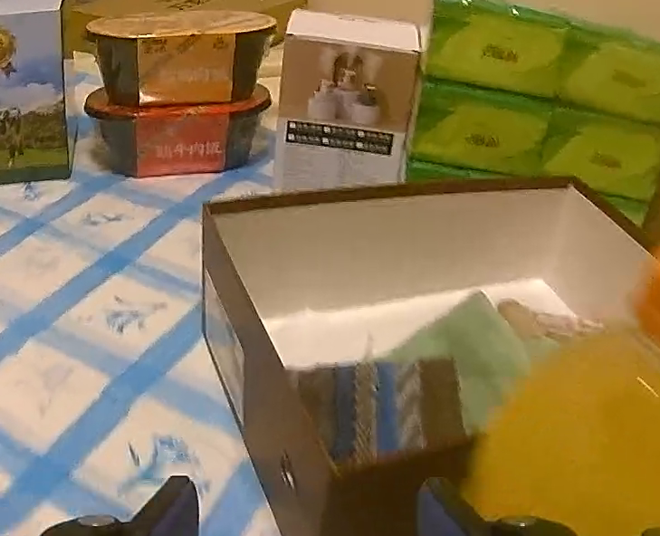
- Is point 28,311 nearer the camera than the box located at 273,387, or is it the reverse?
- the box located at 273,387
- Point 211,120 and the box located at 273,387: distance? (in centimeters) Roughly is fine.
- 44cm
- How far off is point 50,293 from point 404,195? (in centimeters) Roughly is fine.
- 31cm
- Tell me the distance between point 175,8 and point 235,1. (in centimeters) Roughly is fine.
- 13cm
